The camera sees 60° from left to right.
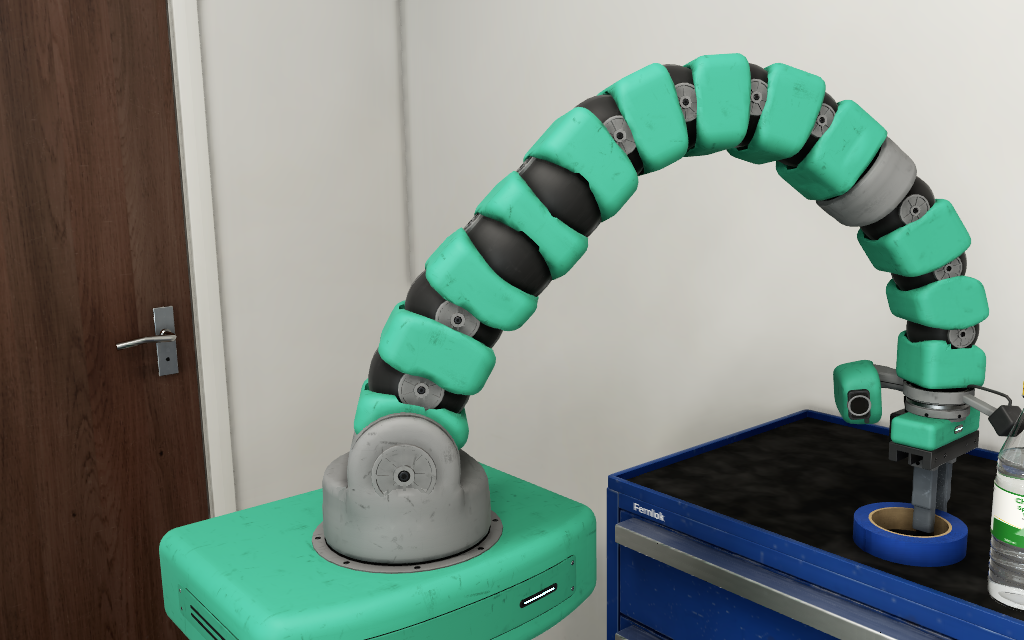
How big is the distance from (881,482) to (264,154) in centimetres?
147.4

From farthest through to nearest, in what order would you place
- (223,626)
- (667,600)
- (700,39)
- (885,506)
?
(700,39) > (667,600) > (885,506) > (223,626)

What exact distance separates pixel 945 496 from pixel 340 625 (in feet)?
2.21

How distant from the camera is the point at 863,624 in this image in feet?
2.84

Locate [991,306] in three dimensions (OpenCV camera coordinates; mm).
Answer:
(648, -18, 1209)

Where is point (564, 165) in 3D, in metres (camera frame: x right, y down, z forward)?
(0.047, -0.139, 0.803)

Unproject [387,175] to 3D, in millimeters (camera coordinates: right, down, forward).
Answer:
(-311, -361, 2233)

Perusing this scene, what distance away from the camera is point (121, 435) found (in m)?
1.90

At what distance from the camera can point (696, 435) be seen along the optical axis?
163.8cm

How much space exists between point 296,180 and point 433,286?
1.38 m

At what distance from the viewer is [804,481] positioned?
1.16 meters

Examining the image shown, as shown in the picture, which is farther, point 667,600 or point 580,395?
point 580,395

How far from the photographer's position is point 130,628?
196.4 cm

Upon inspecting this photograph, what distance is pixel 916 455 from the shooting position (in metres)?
0.95

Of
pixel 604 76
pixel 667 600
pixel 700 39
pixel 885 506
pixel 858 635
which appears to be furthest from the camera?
pixel 604 76

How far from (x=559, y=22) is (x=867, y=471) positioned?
3.465ft

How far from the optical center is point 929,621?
33.22 inches

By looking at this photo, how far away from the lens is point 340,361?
221.4 centimetres

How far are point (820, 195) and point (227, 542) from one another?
0.68 metres

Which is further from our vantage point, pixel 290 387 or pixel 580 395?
pixel 290 387

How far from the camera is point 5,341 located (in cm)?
173.8

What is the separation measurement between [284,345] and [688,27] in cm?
116.4

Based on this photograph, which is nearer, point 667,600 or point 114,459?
point 667,600
